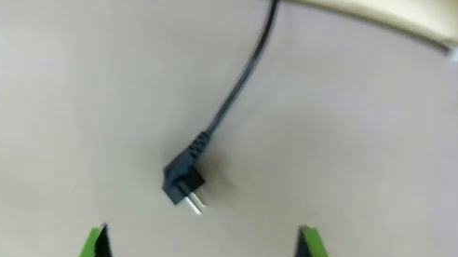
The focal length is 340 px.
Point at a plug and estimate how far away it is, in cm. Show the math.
Location: (182, 179)
Edge pixels: (164, 169), (199, 172)
Apparent size = √((199 - 164)² + (172 - 169)²) = 35 px
Physical size ≈ 3.1 cm
Depth = focal length · physical size / apparent size = 340 · 3.1 / 35 = 30.1 cm
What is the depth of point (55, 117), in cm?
35.4
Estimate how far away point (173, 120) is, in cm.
31.6
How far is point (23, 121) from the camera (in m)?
0.368
